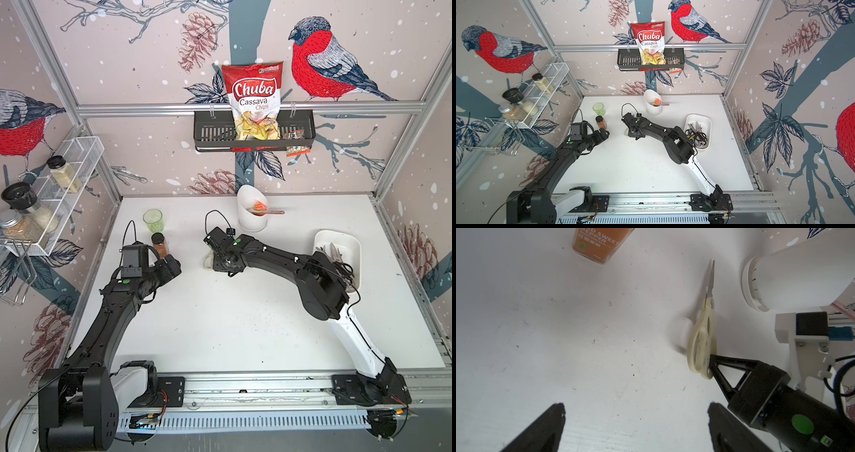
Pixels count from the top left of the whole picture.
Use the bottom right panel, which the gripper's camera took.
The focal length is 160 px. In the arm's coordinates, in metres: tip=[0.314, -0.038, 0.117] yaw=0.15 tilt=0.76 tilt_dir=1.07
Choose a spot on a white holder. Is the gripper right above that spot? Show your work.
White holder: pixel (807, 278)
Spot straight below the gripper: (592, 375)
Offset right in the image ~ 0.326 m
Offset up in the image ~ 0.135 m
Image right, in the arm's axes = (cos(yaw), sin(yaw)) = (cos(0.15), sin(0.15)) = (0.989, 0.149)
Image up, in the arm's axes = (-sin(yaw), cos(yaw)) = (-0.149, 0.989)
Move = offset right * image right + offset up * image up = 0.326 * (0.989, 0.149) + 0.135 * (-0.149, 0.989) = (0.302, 0.182) m
Goal = tip + move = (0.314, -0.038) + (0.302, 0.182) = (0.616, 0.144) m
Length of the move = sqrt(0.302**2 + 0.182**2) = 0.353 m
Lined up (within 0.02 m)? 0.353 >= 0.02, so no
